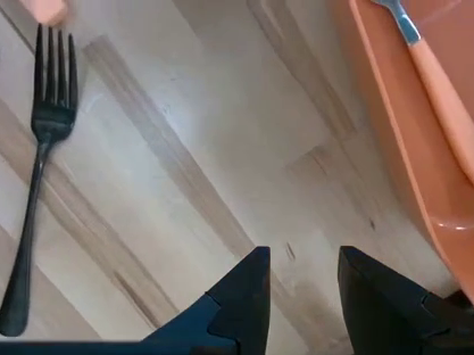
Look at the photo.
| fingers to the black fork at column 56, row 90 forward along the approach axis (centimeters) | 14 |
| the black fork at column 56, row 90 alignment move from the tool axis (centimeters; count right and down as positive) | -15, -4 |
